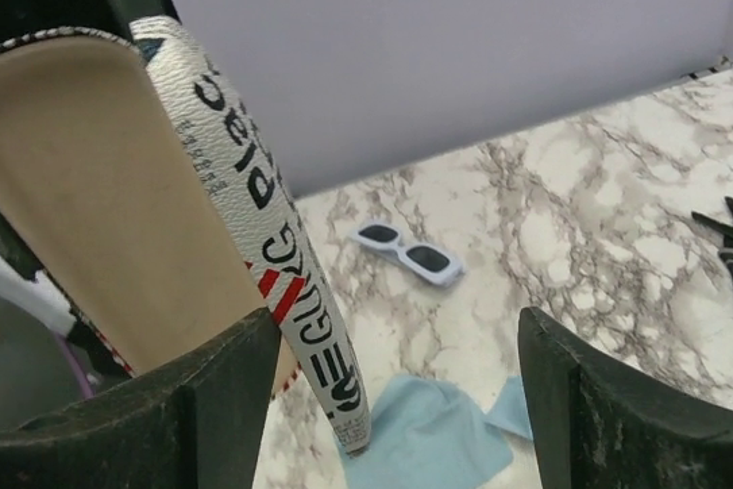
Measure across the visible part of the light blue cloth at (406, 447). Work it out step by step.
Physical span: about 12.9 cm
Opposite edges: (347, 479), (479, 409)
Span in pixels = sqrt((479 - 347)^2 + (479 - 409)^2) = 149 px
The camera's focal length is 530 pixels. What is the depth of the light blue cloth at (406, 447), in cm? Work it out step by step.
Depth = focal length * physical span / span in pixels = 530 * 12.9 / 149 = 45.9 cm
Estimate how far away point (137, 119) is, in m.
0.146
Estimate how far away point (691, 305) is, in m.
0.492
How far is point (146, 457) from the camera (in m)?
0.074
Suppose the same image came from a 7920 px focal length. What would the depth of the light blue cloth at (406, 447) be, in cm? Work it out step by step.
Depth = focal length * physical span / span in pixels = 7920 * 12.9 / 149 = 685.7 cm
